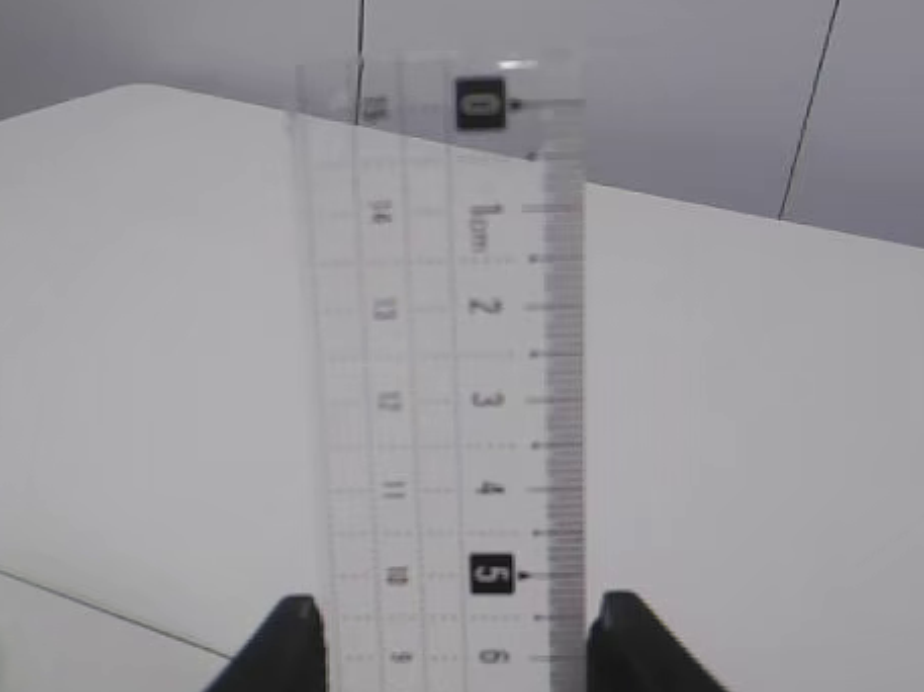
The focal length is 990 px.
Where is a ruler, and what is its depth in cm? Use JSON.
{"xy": [437, 164], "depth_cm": 10.3}
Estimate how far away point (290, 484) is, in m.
0.42
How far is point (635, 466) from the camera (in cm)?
45.4
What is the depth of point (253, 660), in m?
0.10
